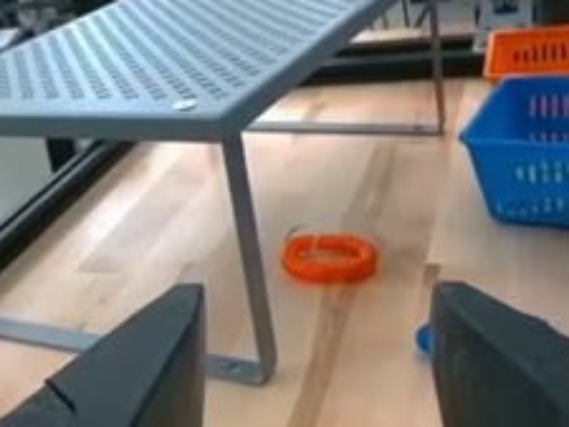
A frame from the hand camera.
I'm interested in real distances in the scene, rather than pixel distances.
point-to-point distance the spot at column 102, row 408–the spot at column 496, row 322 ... 46 millimetres
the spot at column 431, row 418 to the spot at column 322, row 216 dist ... 206 millimetres
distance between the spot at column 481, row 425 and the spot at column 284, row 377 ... 308 millimetres
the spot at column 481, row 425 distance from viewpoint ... 91 millimetres
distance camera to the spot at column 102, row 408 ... 70 millimetres
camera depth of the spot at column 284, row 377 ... 394 millimetres
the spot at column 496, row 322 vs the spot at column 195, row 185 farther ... The spot at column 195, row 185
